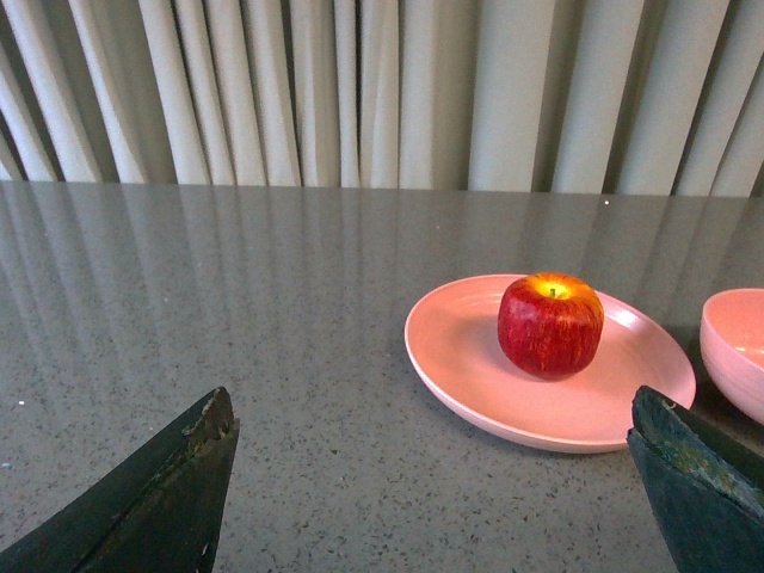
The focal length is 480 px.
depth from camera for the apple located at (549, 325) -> 30.1 cm
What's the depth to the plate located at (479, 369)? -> 34.9 cm
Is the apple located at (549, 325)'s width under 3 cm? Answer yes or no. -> No
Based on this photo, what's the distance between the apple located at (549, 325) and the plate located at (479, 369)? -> 6.9 cm
